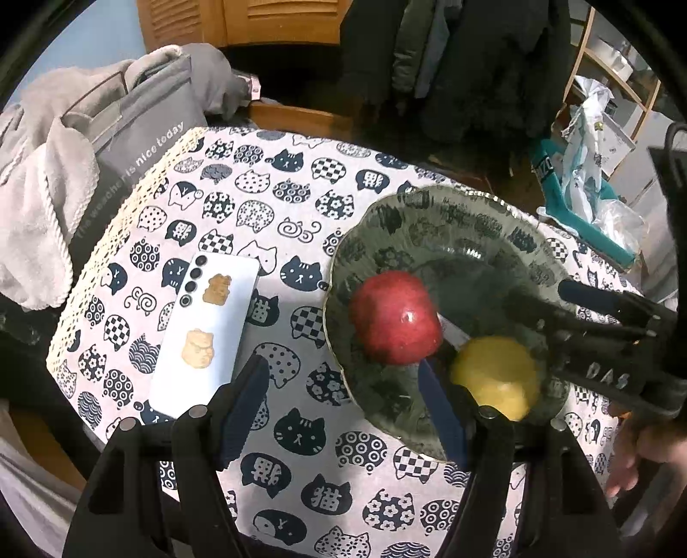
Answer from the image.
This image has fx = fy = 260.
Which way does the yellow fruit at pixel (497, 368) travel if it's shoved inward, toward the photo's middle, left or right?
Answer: Left
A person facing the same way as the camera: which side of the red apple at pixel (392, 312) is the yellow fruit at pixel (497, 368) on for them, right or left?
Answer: Right
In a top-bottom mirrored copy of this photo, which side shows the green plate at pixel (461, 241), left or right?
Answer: Right
